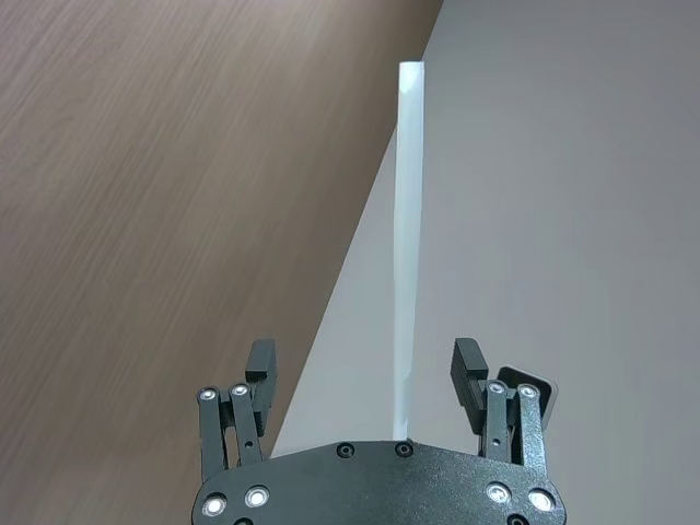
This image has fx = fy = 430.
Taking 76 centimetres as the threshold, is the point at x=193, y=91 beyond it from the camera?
No

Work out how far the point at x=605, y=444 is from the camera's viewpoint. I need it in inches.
26.0 inches

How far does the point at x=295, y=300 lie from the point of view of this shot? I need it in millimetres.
762 millimetres

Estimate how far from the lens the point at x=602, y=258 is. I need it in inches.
29.0 inches

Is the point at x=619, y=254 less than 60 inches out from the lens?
Yes

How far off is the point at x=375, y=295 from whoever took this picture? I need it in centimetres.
85.9 centimetres

